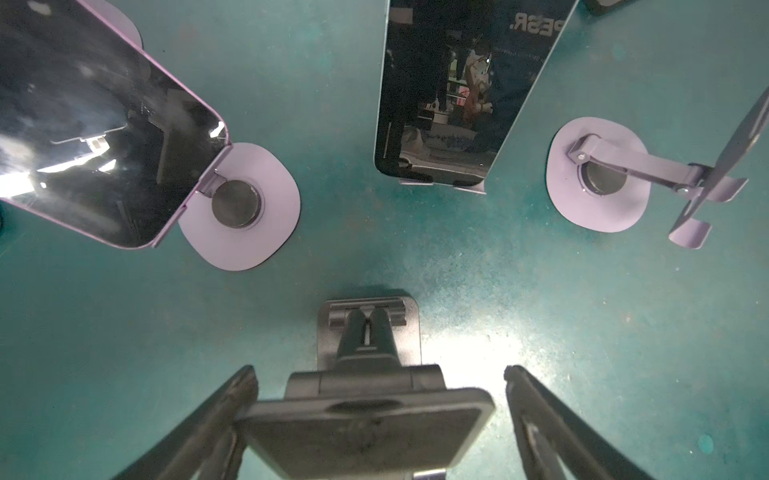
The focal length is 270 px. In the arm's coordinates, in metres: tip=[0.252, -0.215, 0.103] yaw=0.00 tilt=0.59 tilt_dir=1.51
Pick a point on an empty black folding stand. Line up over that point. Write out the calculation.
Empty black folding stand: pixel (365, 432)
Where the gripper would land: (377, 385)
Error right in the picture ≈ -0.004 m
Error up in the picture ≈ -0.002 m
Picture right, in the arm's axes = (cos(yaw), sin(yaw)) = (cos(0.00), sin(0.00)) = (1.000, 0.000)
Picture up, in the arm's axes = (-sin(yaw), cos(yaw)) = (0.000, 1.000)
Move = error right × picture right + error up × picture up = -0.004 × (1.000, 0.000) + (-0.002) × (0.000, 1.000) = (-0.004, -0.002) m
New position = tip + move = (0.252, -0.215) + (-0.004, -0.002) = (0.248, -0.217) m
Length of the move = √((-0.004)² + (-0.002)²) = 0.004 m
Already lined up (within 0.02 m)? 0.004 < 0.02, so yes
